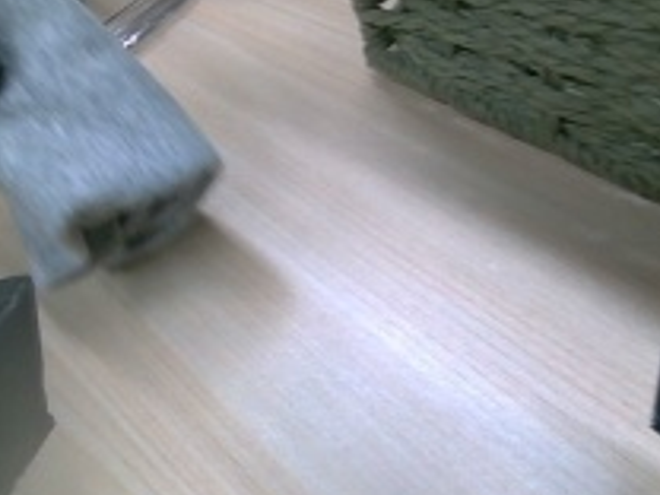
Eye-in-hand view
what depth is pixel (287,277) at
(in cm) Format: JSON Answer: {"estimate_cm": 16.3}
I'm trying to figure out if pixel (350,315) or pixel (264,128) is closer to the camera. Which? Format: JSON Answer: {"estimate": "pixel (350,315)"}
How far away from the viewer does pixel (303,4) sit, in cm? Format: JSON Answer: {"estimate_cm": 22.5}
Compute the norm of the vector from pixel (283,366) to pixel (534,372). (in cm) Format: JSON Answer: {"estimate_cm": 5.1}
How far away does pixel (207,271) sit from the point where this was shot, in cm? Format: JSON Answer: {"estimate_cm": 17.0}
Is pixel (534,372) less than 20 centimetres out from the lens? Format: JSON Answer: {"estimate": true}
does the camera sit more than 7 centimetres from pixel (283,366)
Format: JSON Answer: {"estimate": true}
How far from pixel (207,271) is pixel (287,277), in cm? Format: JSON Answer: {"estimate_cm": 2.2}
